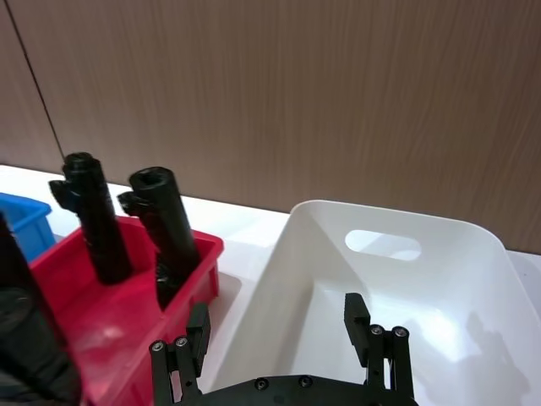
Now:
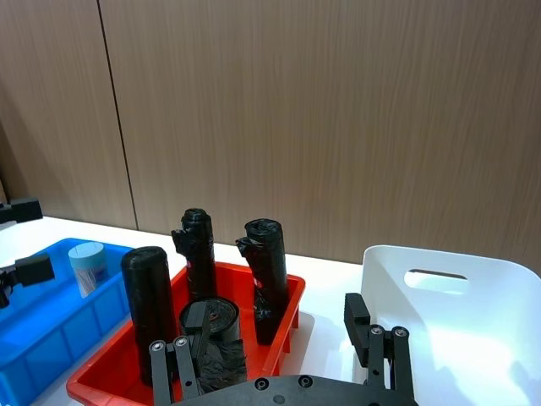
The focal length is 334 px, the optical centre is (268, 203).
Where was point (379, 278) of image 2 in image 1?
[316, 239]
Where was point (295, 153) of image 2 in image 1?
[231, 81]
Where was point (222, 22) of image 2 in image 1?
out of view
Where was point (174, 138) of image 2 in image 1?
[89, 63]
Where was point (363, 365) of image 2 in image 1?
on the gripper
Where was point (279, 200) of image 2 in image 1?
[217, 141]
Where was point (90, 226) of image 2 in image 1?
[17, 170]
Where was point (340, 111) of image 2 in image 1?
[281, 22]
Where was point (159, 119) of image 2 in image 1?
[67, 38]
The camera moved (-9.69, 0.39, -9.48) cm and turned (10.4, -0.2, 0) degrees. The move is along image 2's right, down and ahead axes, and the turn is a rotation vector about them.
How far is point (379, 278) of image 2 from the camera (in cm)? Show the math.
In image 1: (316, 239)
Lens distortion: small
Without the rotation = (316, 239) rotated by (-10.4, 0.2, 0) degrees = (319, 302)
Shift in x = 319 - 379 = -60 px
Pixels from centre = 319 - 268 = 51 px
Depth = (focal length · move right - pixels from centre · move ahead) / shift = (334 · (-9.69) - 51 · (-9.48)) / (-60) = (-3236.46 - (-483.48)) / (-60) = -2752.98 / (-60) = 45.9 cm
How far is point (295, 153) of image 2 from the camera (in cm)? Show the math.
In image 1: (231, 81)
Lens distortion: small
Without the rotation = (231, 81) rotated by (-10.4, 0.2, 0) degrees = (234, 146)
Shift in x = 234 - 295 = -61 px
Pixels from centre = 234 - 268 = -34 px
Depth = (focal length · move right - pixels from centre · move ahead) / shift = (334 · (-9.69) - (-34) · (-9.48)) / (-61) = (-3236.46 - 322.32) / (-61) = -3558.78 / (-61) = 58.3 cm
